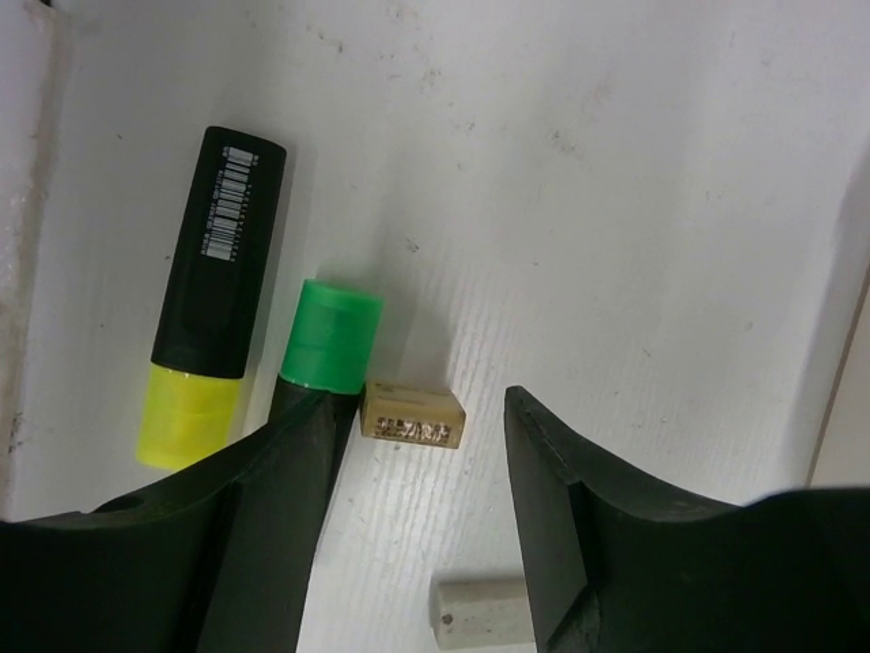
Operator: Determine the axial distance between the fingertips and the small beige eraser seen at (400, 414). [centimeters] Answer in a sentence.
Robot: The axial distance from the jaws to the small beige eraser seen at (400, 414) is 0.8 centimeters.
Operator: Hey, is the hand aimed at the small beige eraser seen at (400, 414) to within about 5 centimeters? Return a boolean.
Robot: true
